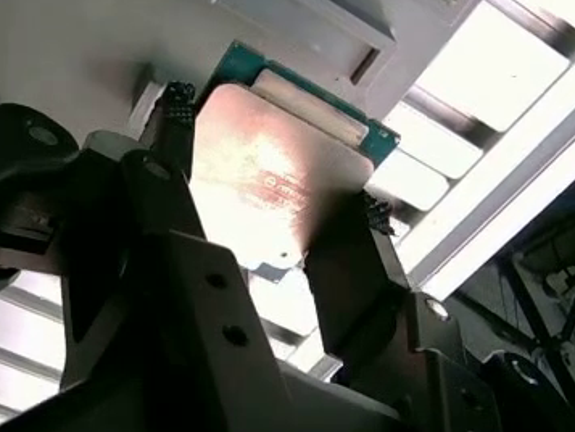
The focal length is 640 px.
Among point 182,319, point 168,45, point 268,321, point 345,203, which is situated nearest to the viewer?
point 182,319

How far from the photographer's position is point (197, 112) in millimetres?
135

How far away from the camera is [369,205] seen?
0.15 metres

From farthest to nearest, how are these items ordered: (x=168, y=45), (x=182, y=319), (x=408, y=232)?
(x=408, y=232) > (x=168, y=45) > (x=182, y=319)

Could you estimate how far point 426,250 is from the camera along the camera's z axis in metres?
0.26

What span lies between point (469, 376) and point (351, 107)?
2.58 inches

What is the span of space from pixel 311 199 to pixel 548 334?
1.00 m

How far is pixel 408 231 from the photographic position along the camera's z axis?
0.848 feet

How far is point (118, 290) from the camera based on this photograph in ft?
0.30

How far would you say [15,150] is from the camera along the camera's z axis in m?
0.10

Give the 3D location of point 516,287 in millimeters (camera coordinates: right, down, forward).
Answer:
(401, 127, 1174)

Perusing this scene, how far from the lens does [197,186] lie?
5.72 inches

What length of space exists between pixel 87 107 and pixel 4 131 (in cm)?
11.4

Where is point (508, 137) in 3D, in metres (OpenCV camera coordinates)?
(0.077, -0.028, 0.235)

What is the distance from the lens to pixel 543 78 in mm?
222

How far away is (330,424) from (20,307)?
22.2 centimetres

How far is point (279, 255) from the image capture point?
0.526 ft

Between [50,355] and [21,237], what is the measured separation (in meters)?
0.21

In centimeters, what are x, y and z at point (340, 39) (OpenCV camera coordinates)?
(1.5, -5.1, 18.9)

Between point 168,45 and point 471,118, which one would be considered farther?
point 471,118

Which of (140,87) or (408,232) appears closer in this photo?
(140,87)

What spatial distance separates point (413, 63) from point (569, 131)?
0.07m

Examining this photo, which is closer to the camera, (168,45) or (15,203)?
(15,203)
